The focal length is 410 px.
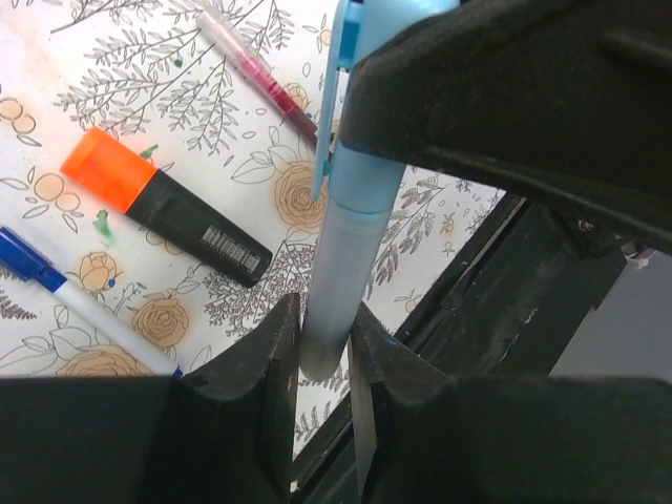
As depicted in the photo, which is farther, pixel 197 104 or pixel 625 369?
pixel 625 369

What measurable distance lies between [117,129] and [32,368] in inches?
4.67

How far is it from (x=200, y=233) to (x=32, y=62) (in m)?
0.106

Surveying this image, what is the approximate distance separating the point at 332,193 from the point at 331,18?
21.1 cm

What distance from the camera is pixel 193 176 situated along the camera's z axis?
21.6 cm

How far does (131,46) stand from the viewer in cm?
20.1

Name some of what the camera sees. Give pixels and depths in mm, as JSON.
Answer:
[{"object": "orange cap", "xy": [106, 169], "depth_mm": 184}, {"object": "magenta-red pen", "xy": [257, 74], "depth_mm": 221}, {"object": "light blue pen", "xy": [341, 264], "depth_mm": 93}, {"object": "black marker", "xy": [201, 232], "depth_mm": 204}]

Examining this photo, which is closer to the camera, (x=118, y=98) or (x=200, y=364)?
(x=118, y=98)

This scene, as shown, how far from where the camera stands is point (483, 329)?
31.2 cm

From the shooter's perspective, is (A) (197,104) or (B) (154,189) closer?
(B) (154,189)

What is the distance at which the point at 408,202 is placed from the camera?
0.907 ft

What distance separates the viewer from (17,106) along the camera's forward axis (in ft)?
0.596

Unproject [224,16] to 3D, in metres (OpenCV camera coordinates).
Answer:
(-0.055, -0.126, 0.215)

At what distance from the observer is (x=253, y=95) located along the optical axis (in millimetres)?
228

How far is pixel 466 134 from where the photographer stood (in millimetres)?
61

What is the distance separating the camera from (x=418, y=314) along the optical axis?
28.5 cm

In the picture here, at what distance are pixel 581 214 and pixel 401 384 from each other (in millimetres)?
41

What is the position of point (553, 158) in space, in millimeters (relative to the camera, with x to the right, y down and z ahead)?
(35, -15, 63)
